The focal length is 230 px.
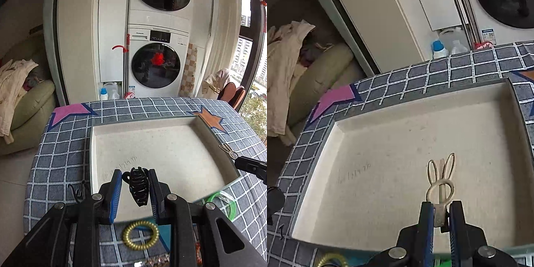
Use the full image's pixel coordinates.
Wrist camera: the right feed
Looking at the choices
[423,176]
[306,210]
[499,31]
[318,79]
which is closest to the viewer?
[423,176]

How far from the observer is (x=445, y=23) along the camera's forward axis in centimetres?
120.7

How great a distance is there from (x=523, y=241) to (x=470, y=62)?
0.317m

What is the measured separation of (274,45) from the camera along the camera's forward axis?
1.059 meters

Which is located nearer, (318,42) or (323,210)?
(323,210)

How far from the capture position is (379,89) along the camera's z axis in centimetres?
45.8

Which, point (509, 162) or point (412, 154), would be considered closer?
point (509, 162)

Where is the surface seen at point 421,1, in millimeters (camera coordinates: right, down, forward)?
(87, -761, 1136)

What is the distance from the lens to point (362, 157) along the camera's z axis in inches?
13.23

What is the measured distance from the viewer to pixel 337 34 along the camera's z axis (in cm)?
119.2

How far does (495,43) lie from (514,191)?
1.196 metres

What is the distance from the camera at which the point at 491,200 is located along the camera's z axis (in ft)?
0.669

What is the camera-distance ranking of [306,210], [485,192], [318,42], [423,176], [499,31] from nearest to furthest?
[485,192], [423,176], [306,210], [499,31], [318,42]

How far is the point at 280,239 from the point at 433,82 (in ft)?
1.255

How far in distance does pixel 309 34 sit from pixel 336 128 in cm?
107.2

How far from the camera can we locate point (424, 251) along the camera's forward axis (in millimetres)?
70

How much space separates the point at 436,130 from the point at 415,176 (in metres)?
0.073

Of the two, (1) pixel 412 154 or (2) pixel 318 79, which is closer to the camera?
(1) pixel 412 154

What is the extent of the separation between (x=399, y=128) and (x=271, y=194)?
208 mm

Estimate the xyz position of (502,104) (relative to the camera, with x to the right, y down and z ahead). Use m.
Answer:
(0.136, -0.041, 0.281)

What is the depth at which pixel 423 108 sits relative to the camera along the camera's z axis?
32.9cm

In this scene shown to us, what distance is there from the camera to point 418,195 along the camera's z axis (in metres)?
0.248

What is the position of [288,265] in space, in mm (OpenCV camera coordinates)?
(-179, 189, 269)
